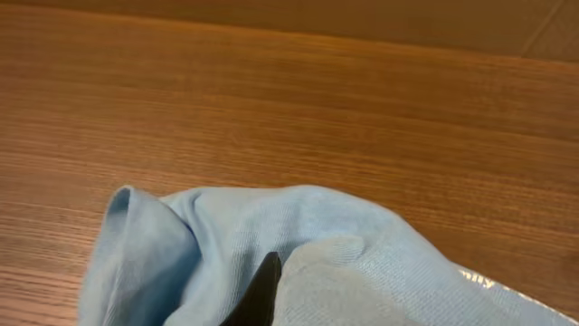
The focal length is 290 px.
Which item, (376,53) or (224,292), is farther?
(376,53)

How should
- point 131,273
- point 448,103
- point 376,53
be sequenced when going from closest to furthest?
point 131,273 < point 448,103 < point 376,53

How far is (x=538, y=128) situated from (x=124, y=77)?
319 millimetres

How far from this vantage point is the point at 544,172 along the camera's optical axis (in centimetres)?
18.2

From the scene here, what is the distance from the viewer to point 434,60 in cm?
25.2

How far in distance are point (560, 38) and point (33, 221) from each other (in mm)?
393

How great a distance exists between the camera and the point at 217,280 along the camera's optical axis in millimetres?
138

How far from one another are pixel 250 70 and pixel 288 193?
139mm

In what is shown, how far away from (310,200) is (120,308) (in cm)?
9.7

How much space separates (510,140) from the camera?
0.197 meters

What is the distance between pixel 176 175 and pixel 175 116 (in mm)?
54

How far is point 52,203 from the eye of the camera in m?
0.172

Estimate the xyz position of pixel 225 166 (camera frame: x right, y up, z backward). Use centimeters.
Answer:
(-4.1, -0.2, -18.7)

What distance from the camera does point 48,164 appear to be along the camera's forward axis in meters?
0.189

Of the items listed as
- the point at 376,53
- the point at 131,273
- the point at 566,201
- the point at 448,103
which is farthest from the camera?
the point at 376,53

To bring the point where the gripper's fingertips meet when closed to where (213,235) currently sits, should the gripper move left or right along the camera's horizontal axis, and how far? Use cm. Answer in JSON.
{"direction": "left", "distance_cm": 3.8}

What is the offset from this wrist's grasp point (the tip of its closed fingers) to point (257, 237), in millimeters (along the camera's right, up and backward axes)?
(-15, -2, -47)

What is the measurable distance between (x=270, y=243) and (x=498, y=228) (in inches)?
4.93

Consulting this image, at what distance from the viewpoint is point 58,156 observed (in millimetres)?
193

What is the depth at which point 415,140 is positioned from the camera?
19.8cm

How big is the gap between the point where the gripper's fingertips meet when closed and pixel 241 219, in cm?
5.7

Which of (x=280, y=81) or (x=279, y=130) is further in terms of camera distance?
(x=280, y=81)

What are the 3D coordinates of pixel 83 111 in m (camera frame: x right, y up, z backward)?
(-0.155, 0.039, -0.218)

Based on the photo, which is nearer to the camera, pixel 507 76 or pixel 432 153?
pixel 432 153

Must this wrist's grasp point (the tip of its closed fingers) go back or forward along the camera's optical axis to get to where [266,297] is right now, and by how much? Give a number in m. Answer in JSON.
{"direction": "back", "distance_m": 0.030}

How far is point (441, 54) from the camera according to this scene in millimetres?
256

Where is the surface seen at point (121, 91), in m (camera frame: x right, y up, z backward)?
(-0.134, 0.058, -0.232)
